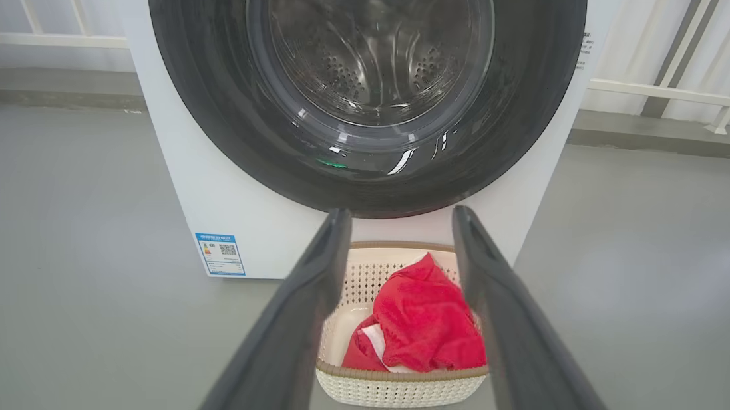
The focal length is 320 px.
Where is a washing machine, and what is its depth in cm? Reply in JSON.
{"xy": [364, 60], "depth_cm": 47.9}
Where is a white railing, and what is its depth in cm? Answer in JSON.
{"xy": [50, 36], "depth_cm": 108.3}
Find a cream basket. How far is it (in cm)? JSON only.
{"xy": [355, 387], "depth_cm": 44.2}
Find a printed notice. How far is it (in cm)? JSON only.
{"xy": [219, 249], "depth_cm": 58.7}
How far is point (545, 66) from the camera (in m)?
0.427
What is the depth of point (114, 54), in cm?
118.3
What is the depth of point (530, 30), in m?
0.416
